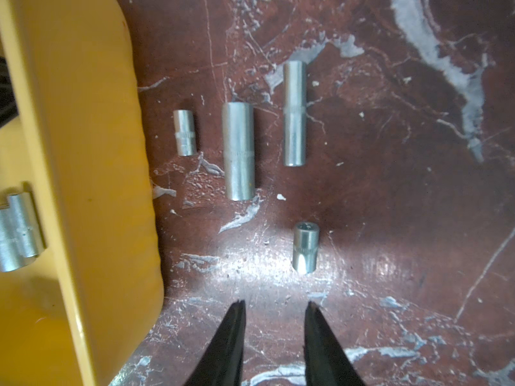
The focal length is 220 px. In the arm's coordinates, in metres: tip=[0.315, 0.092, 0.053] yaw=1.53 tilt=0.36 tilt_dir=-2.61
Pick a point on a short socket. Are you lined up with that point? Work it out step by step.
Short socket: pixel (306, 229)
Where the gripper would land: (287, 263)
Error right in the picture ≈ 0.012 m
Error up in the picture ≈ 0.027 m
Picture right, in the arm's axes = (cos(yaw), sin(yaw)) = (cos(1.53), sin(1.53)) = (0.041, 0.999)
Picture up, in the arm's axes = (-sin(yaw), cos(yaw)) = (-0.999, 0.041)
Move = error right × picture right + error up × picture up = 0.012 × (0.041, 0.999) + 0.027 × (-0.999, 0.041) = (-0.026, 0.013) m
Target = tip + move = (0.315, 0.092) + (-0.026, 0.013) = (0.289, 0.105) m
Distance to move = √((-0.026)² + 0.013²) = 0.029 m
Lined up (within 0.02 m)? 0.029 ≥ 0.02, so no
